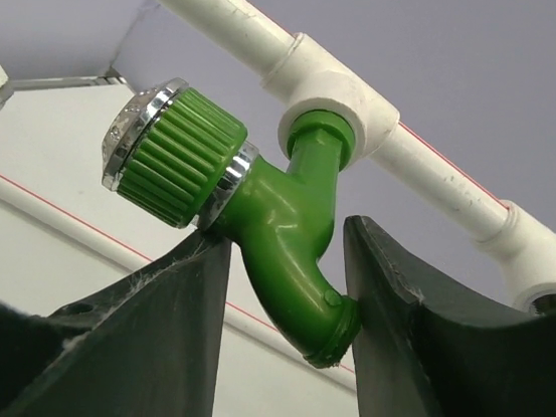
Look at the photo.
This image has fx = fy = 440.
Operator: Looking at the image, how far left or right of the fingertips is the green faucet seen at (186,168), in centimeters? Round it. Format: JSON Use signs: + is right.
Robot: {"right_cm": -3}
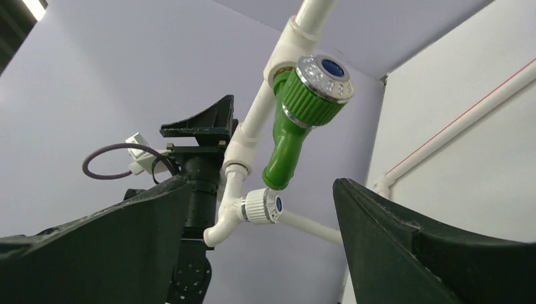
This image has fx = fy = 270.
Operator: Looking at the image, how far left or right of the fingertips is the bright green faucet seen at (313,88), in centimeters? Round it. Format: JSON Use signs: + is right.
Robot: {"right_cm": 3}
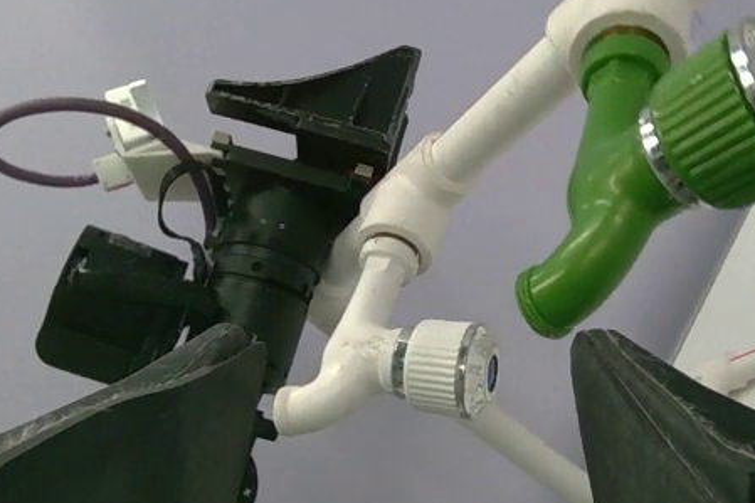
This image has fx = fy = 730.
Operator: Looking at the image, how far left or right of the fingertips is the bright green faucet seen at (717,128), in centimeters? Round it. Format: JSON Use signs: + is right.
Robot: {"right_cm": 6}
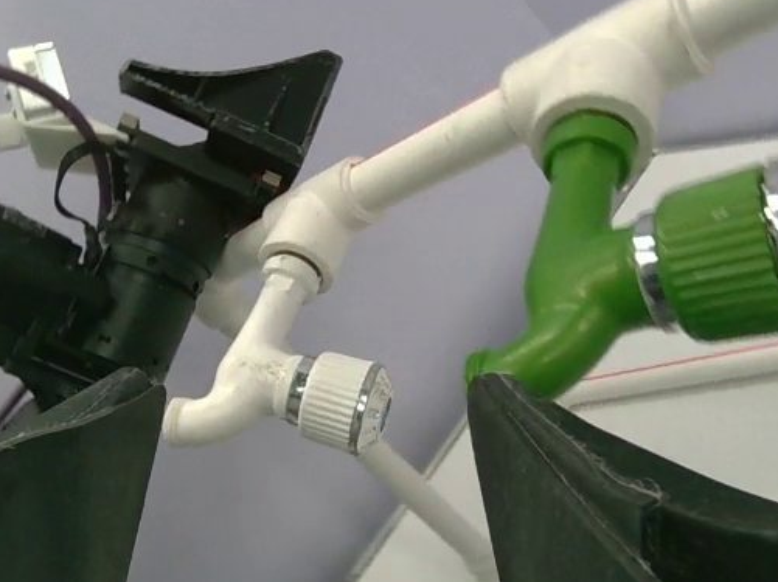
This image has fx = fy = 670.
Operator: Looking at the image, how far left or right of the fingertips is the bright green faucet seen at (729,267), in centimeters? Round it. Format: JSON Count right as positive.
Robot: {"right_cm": 9}
